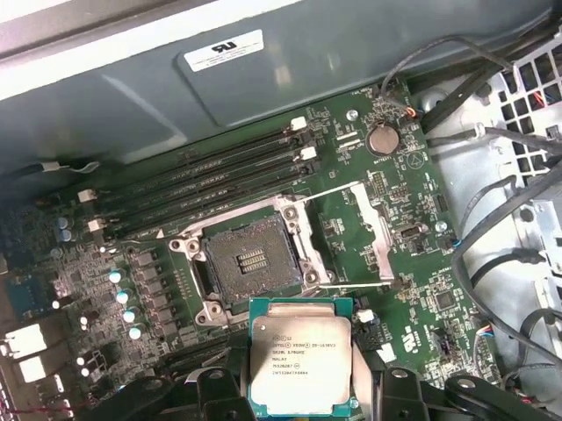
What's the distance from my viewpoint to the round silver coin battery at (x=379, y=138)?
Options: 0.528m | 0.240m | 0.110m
0.240m
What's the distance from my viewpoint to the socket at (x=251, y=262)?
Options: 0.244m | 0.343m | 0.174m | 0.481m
0.244m
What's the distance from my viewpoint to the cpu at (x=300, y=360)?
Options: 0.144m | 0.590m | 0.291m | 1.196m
0.144m
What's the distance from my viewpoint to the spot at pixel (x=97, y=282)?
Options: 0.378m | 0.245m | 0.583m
0.245m
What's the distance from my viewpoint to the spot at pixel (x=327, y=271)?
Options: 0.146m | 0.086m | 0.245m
0.245m
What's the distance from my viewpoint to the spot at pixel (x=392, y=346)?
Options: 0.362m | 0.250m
0.250m
